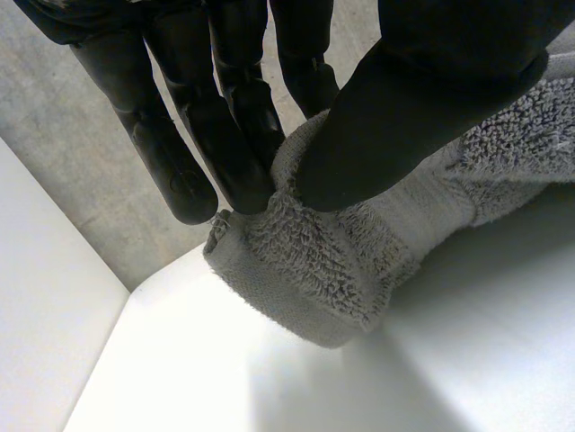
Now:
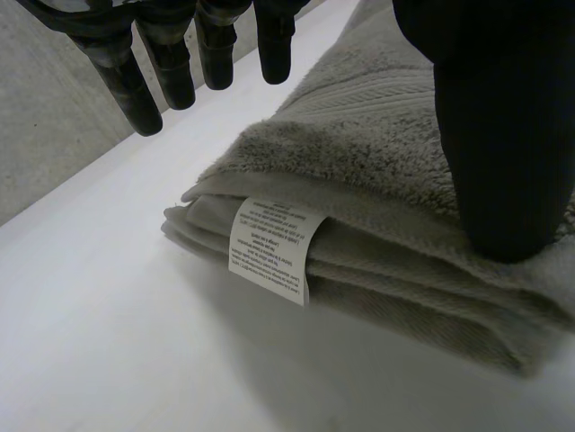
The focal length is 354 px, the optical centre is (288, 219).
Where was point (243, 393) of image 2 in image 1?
out of view
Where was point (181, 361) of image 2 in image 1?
out of view
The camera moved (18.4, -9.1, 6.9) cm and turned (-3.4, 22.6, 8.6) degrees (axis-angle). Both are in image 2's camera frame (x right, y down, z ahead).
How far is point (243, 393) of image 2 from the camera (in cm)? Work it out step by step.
Match in image 1: out of view, so can't triangulate
Depth by eye ~ 21.7 cm
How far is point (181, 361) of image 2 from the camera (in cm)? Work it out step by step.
Match in image 1: out of view, so can't triangulate
Depth by eye ~ 24.8 cm
